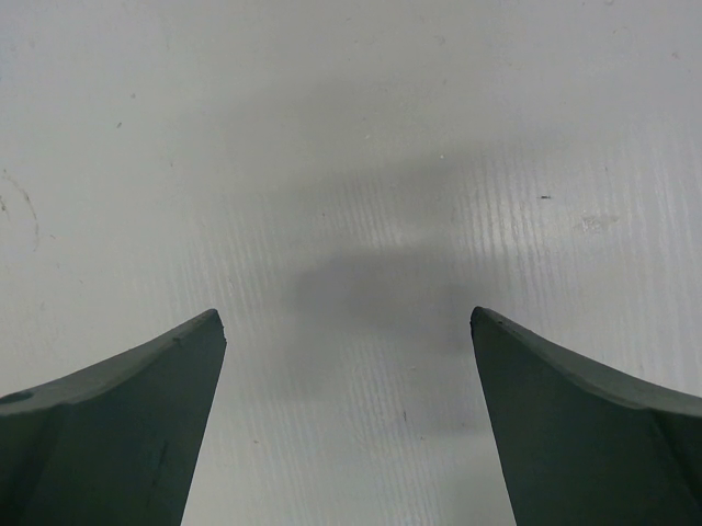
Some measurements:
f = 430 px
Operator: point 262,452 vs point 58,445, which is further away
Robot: point 262,452
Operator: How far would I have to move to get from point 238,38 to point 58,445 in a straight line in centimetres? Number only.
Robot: 19.5
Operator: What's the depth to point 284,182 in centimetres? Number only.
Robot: 20.5
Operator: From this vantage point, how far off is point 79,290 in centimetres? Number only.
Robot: 23.0
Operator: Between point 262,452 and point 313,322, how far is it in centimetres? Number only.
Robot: 7.4
